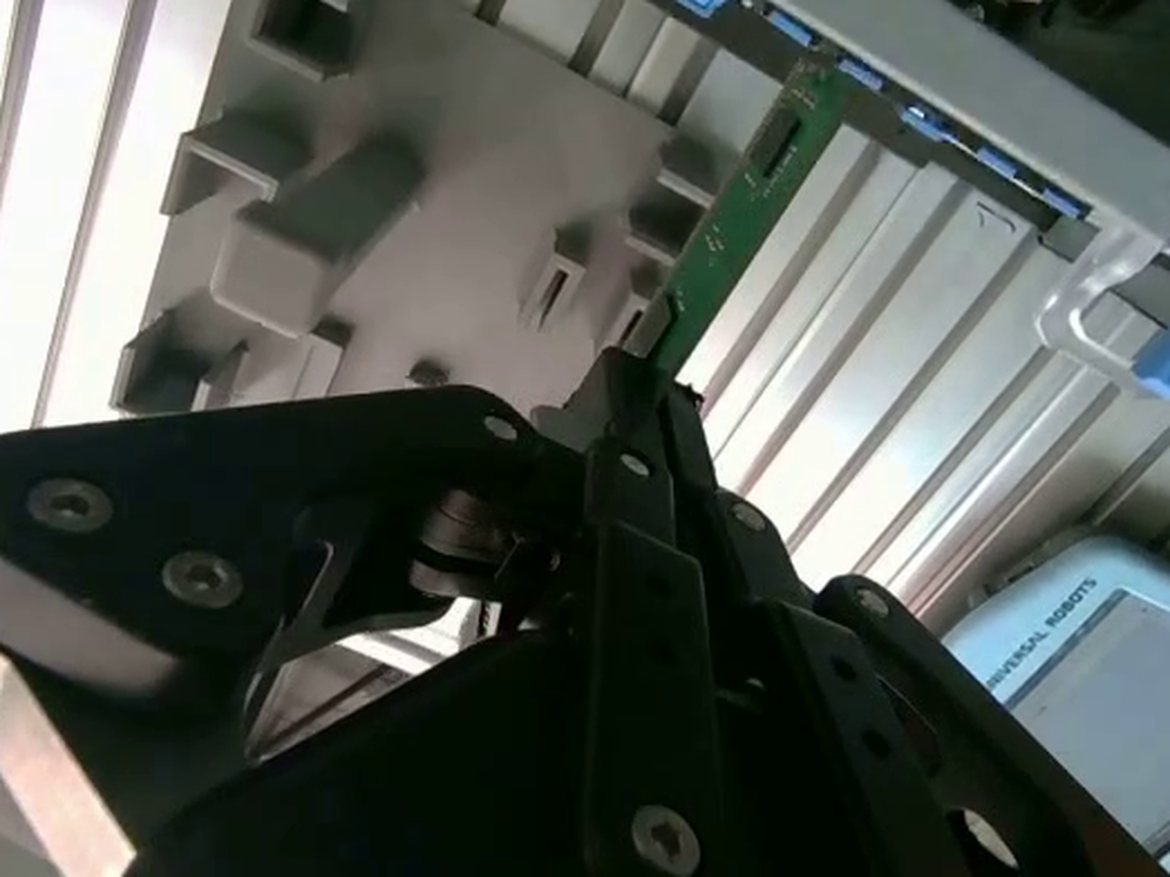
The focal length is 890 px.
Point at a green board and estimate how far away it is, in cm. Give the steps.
Position in the image: (804, 119)
Edge pixels: (655, 360), (833, 73)
Size in pixels = √((833 − 655)² + (360 − 73)²) = 338 px
Actual size ≈ 5.9 cm
Distance from the camera = focal length × actual size ÷ size in pixels = 890 × 5.9 ÷ 338 = 15.5 cm
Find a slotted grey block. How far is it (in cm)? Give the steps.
Position in the image: (238, 146)
Edge pixels: (173, 168), (304, 149)
Size in pixels = √((304 − 173)² + (168 − 149)²) = 132 px
Actual size ≈ 5.2 cm
Distance from the camera = focal length × actual size ÷ size in pixels = 890 × 5.2 ÷ 132 = 35.1 cm
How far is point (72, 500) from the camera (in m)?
0.07
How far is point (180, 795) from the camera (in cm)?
6.7
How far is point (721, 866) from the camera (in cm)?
6.6
